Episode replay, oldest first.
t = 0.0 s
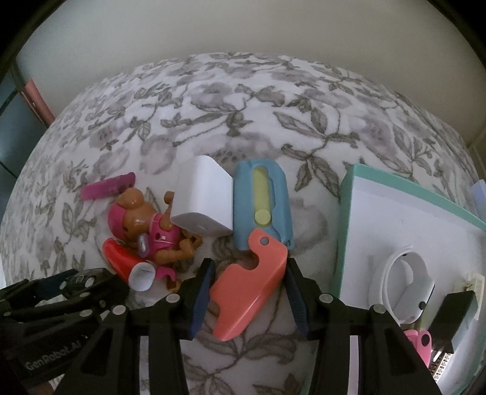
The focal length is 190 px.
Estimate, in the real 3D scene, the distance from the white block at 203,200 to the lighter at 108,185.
about 12.9 centimeters
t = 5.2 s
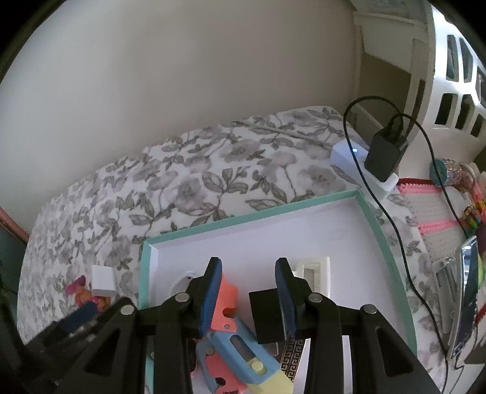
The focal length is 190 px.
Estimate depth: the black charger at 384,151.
about 17.7 centimeters
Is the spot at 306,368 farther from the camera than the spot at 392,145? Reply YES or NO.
NO
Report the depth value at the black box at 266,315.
about 14.5 centimeters
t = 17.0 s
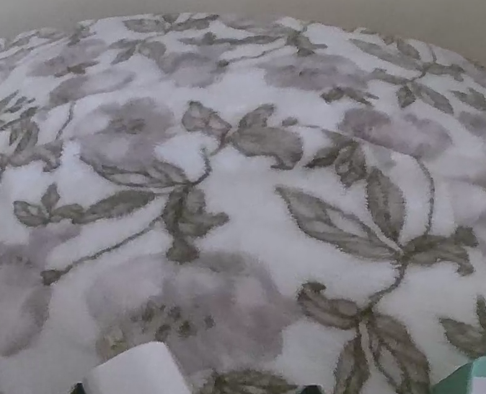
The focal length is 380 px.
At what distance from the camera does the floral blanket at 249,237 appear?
about 16.0 centimeters
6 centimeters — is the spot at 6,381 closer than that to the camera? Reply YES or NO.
NO
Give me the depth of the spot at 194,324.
about 13.5 centimeters
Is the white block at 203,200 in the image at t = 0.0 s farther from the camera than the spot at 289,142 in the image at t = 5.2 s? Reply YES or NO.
NO
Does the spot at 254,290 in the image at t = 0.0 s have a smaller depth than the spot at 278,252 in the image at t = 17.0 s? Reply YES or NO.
YES
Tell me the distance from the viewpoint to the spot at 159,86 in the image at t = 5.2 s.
about 33.4 centimeters
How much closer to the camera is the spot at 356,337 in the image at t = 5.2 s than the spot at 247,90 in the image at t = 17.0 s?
18.2 centimeters
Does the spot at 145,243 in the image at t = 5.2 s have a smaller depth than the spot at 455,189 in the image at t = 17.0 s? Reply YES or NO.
NO
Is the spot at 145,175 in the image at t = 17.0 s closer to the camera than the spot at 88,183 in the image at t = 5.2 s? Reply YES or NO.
YES
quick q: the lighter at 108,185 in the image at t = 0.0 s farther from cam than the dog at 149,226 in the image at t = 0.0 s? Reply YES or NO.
YES
